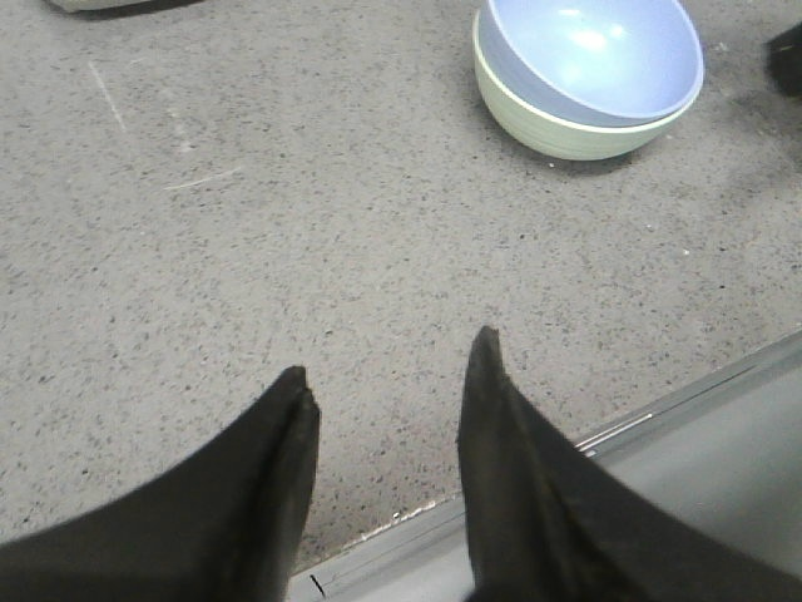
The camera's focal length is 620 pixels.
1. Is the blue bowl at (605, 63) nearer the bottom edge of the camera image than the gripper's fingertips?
no
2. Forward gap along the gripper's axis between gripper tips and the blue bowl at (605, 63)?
33.2 cm
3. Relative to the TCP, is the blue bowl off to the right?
yes
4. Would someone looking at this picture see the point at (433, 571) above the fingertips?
no
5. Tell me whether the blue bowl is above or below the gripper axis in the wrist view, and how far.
up by 5.9 cm
